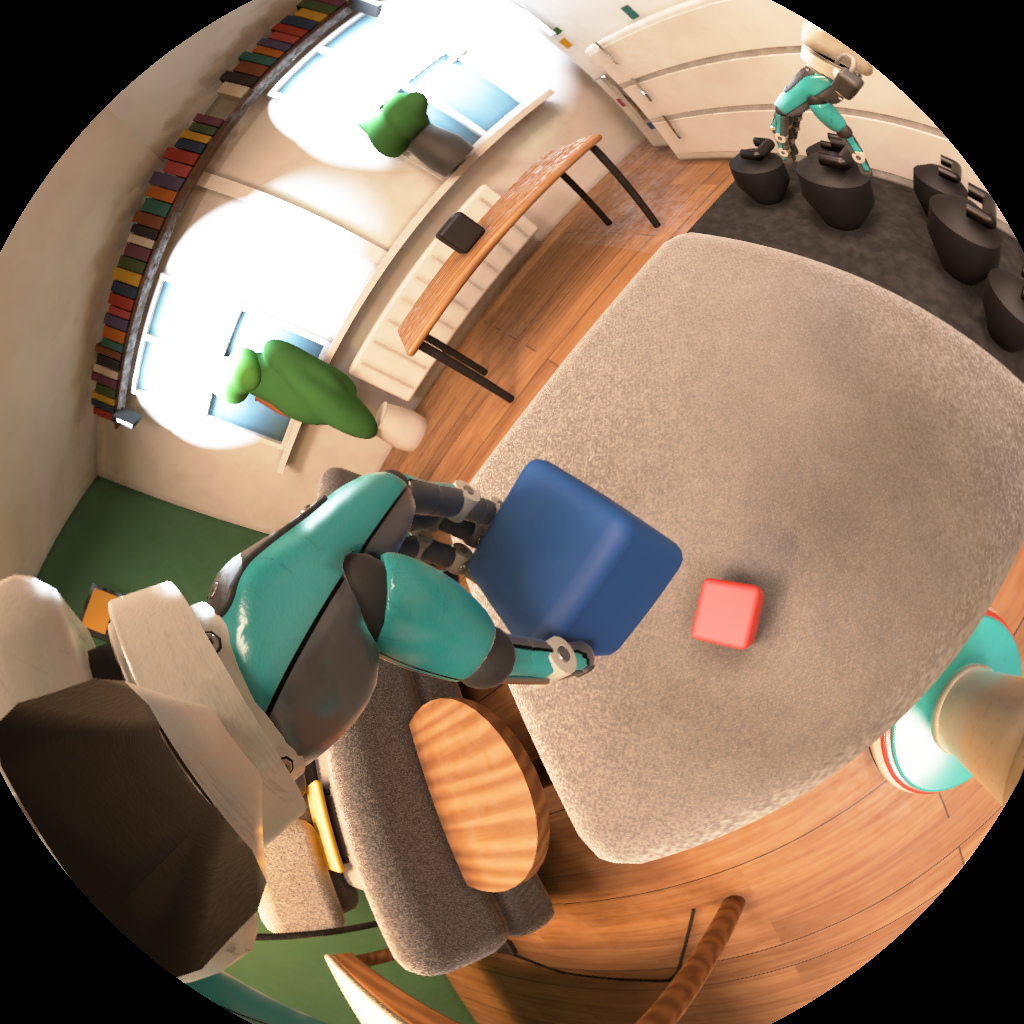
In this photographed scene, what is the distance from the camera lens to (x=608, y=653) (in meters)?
0.115

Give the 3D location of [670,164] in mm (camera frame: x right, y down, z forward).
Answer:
(1013, -2220, 1232)

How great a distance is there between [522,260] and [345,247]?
4.165ft

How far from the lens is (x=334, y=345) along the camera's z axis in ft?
6.174

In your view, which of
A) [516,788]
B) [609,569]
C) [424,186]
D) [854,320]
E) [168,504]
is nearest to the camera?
[609,569]

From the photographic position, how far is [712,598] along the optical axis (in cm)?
23.0

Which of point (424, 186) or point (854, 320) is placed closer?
point (854, 320)

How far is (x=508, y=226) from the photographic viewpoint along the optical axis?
103.6 cm

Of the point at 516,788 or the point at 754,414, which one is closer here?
the point at 754,414

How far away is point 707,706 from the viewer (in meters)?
0.240

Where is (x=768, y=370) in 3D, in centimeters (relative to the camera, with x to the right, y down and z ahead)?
(26.9, -14.8, 27.2)

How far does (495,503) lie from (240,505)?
11.019ft

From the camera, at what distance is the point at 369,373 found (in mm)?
2107

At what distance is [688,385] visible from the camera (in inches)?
13.55

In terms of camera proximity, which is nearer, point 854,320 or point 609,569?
point 609,569

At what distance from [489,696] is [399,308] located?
7.343 feet

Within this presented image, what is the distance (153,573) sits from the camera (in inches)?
62.27

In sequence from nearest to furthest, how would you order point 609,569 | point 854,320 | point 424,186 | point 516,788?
point 609,569, point 854,320, point 516,788, point 424,186

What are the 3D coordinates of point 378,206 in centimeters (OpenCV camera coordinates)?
(-86.0, -196.8, 149.3)

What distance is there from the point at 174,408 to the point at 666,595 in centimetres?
311.4

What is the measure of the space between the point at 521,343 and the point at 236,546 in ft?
9.358

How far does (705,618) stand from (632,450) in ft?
0.712

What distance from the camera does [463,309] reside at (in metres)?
2.058
